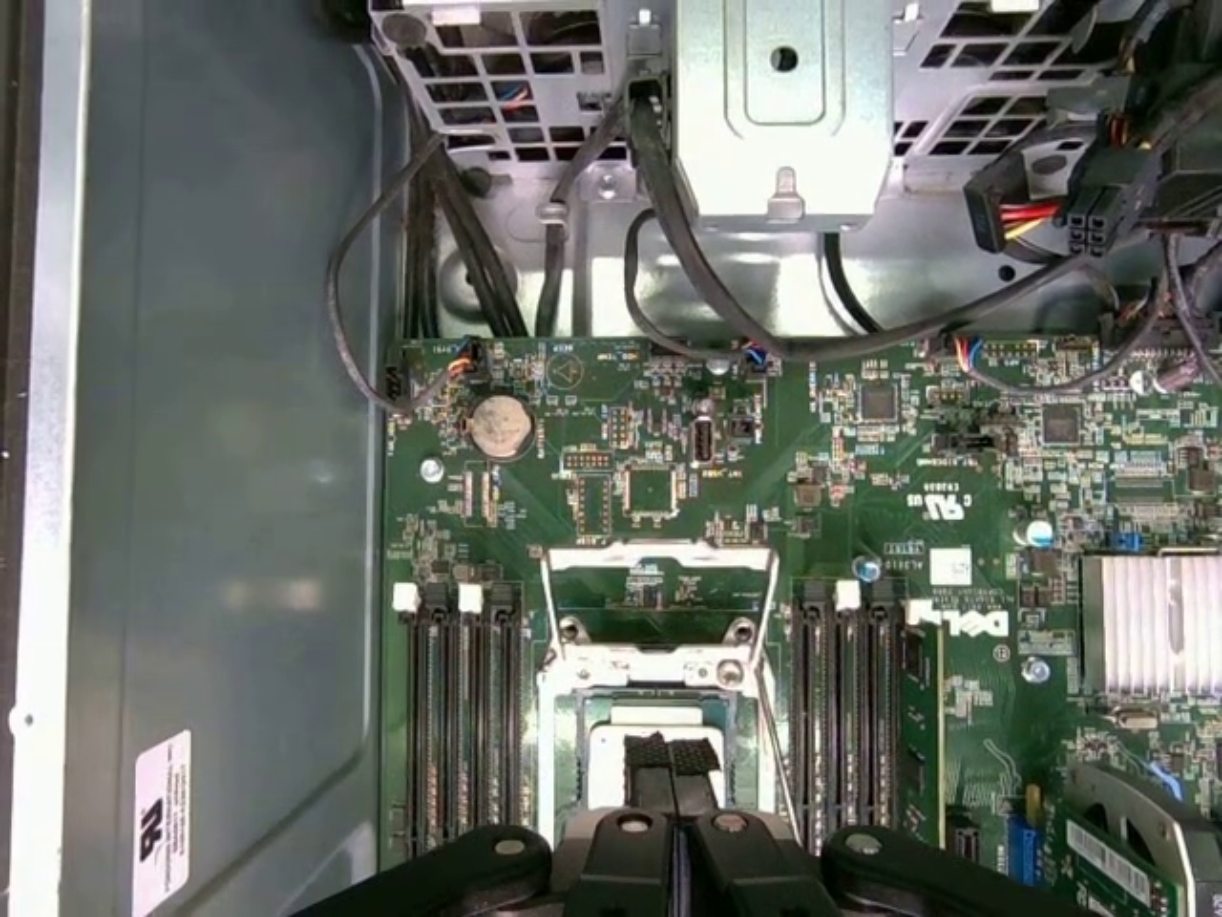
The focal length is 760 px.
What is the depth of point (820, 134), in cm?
16.7
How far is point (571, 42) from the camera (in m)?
0.192
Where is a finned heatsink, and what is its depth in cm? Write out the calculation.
Position in the image: (1150, 619)
Opposite edges: (1152, 556), (1152, 694)
Apparent size = 694 - 556 = 138 px
Real size ≈ 4.2 cm
Distance = focal length × real size / apparent size = 760 × 4.2 / 138 = 23.1 cm
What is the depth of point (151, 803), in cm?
13.7
